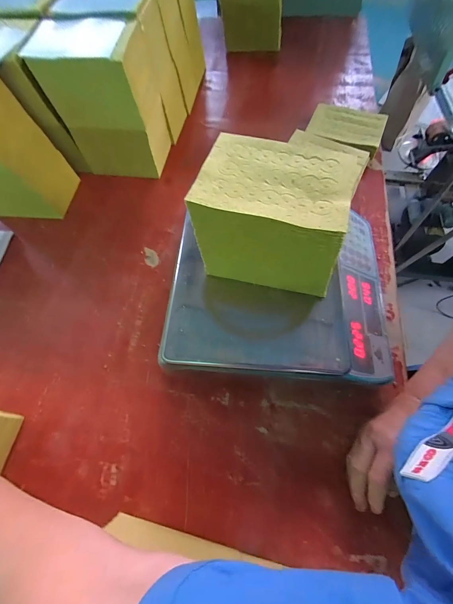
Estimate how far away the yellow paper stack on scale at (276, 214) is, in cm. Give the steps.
Endpoints: (302, 130), (256, 285)
True span: about 19.8 cm
Span in pixels = sqrt((302 - 256)^2 + (285 - 130)^2) = 162 px
Focal length: about 260 px
Depth = focal length * true span / span in pixels = 260 * 19.8 / 162 = 31.8 cm
